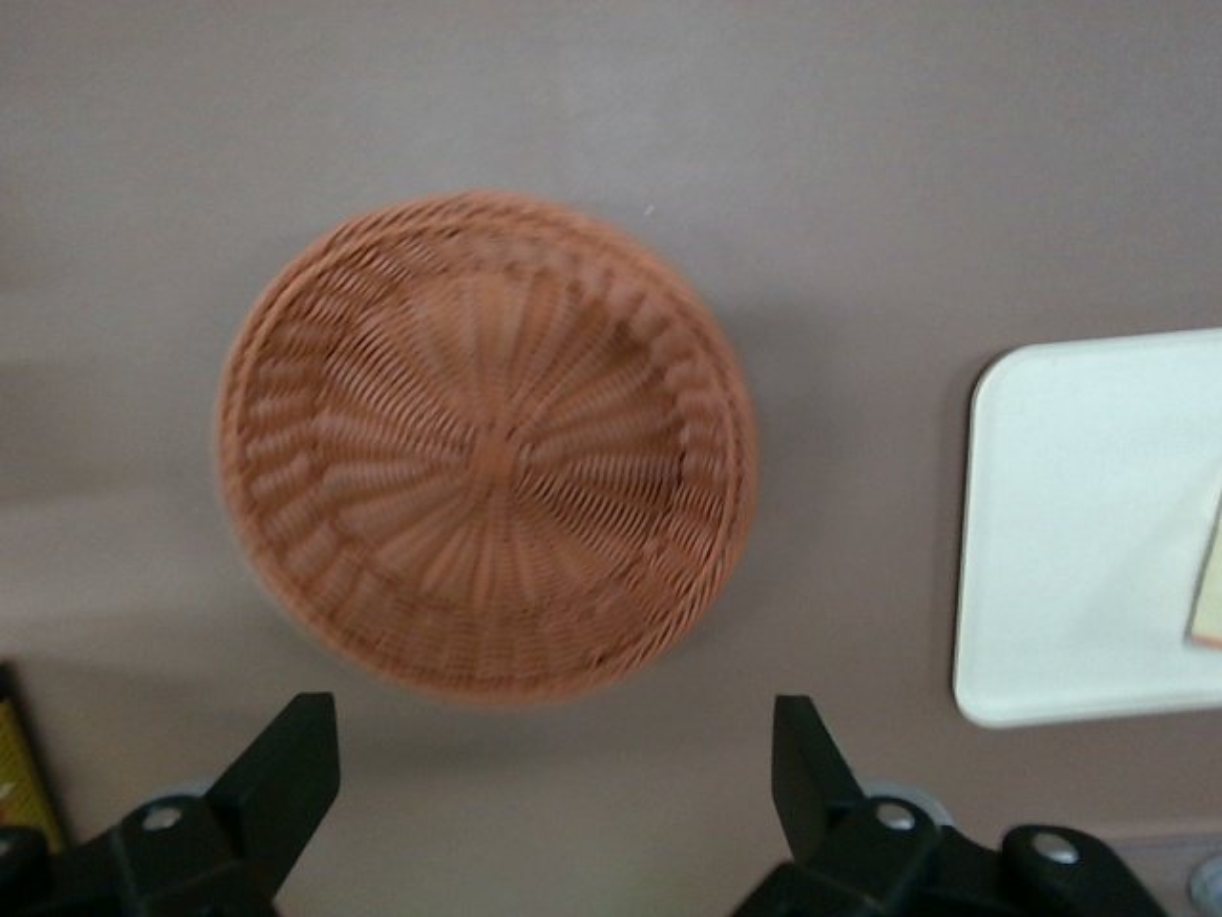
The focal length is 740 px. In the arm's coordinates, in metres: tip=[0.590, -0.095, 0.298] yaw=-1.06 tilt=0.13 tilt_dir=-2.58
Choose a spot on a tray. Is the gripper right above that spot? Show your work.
Tray: pixel (1068, 535)
Going straight down, the gripper lands at: (589, 414)
Offset right in the image ≈ 0.310 m
Offset up in the image ≈ -0.087 m
Image right, in the arm's axes = (cos(yaw), sin(yaw)) = (cos(-1.06), sin(-1.06)) = (0.489, -0.872)
Image up, in the arm's axes = (-sin(yaw), cos(yaw)) = (0.872, 0.489)
Move = offset right × image right + offset up × image up = 0.310 × (0.489, -0.872) + (-0.087) × (0.872, 0.489) = (0.076, -0.313) m
New position = tip + move = (0.590, -0.095) + (0.076, -0.313) = (0.666, -0.408) m
Distance to move = √(0.076² + (-0.313)²) = 0.322 m
Lined up (within 0.02 m)? 0.322 ≥ 0.02, so no
